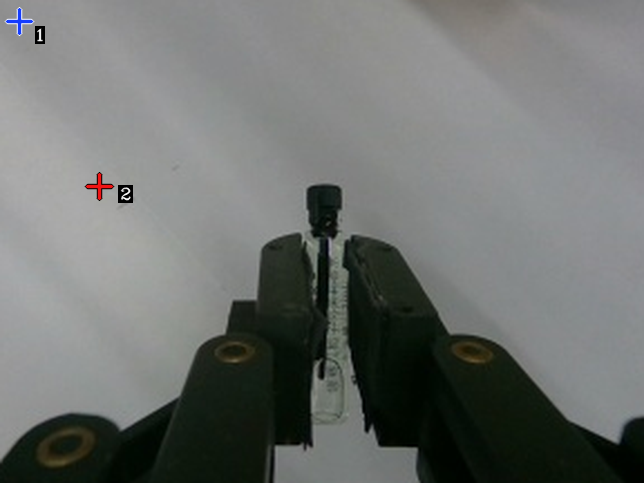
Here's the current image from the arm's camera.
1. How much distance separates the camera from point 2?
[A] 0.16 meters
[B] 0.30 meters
A
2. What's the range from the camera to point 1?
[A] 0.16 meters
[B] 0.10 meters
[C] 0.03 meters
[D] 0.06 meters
A
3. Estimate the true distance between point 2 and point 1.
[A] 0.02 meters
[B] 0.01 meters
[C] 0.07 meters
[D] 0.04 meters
C
